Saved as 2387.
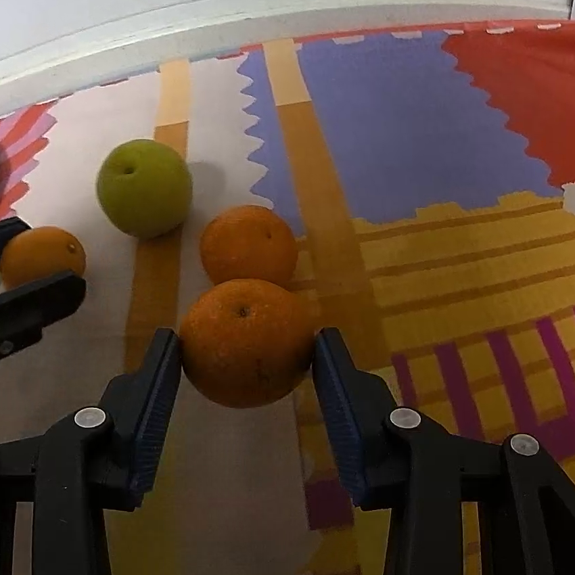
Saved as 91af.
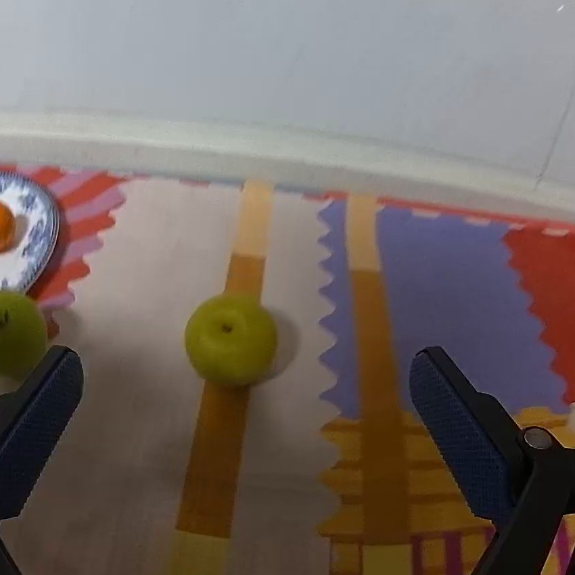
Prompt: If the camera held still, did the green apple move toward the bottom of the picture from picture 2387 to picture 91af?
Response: yes

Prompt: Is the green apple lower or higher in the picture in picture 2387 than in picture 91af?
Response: higher

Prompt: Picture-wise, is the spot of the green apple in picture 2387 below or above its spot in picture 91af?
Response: above

